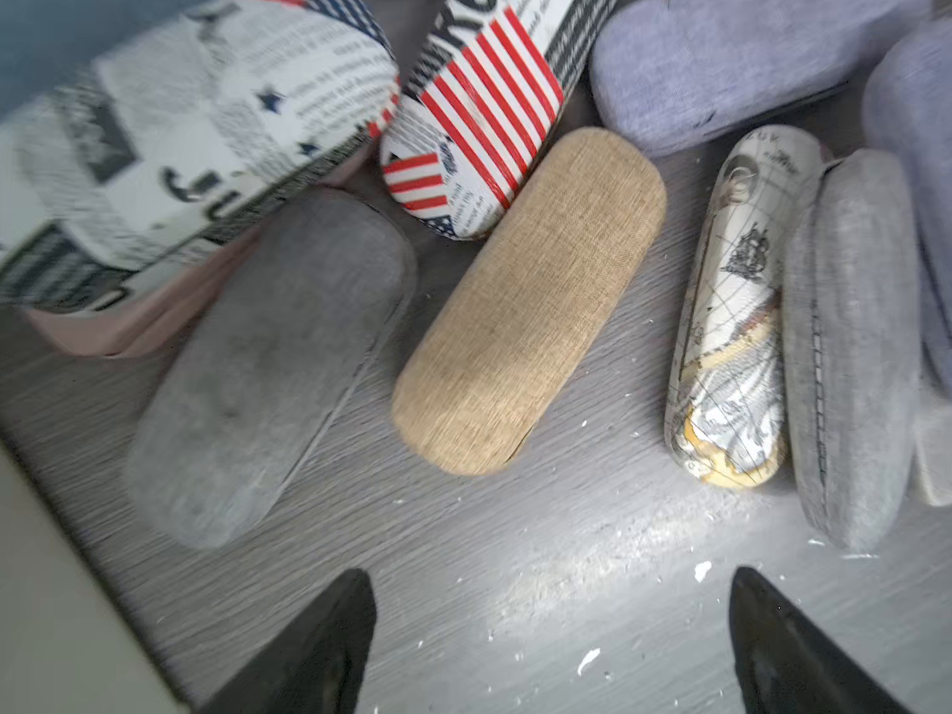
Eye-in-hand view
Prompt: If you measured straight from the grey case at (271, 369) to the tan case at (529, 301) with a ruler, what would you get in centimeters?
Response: ~10.2 centimeters

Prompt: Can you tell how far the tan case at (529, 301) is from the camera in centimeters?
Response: ~17.7 centimeters

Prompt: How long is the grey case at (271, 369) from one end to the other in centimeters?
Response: ~14.8 centimeters

